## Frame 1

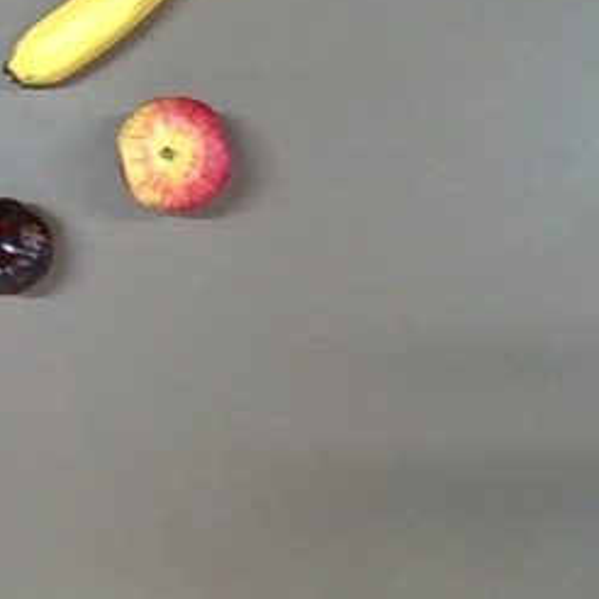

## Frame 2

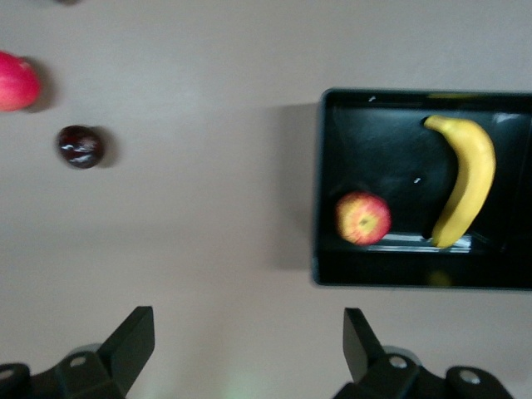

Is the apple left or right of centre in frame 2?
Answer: Right.
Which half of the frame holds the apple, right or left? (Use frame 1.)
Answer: Left.
